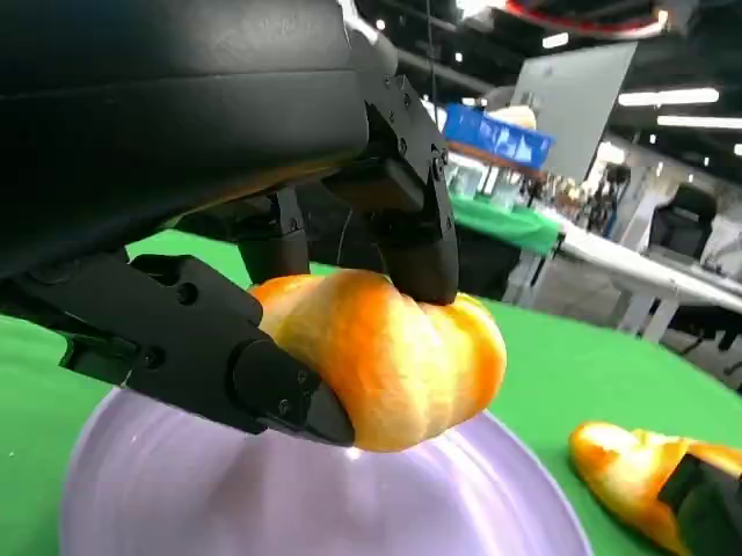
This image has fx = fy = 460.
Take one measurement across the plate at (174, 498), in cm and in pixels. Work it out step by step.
True size ≈ 19.3 cm
Edge pixels: (66, 473), (547, 473)
Apparent size = 547 - 66 = 481 px
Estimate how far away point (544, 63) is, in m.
1.443
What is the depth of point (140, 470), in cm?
16.8
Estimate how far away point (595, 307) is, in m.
3.088
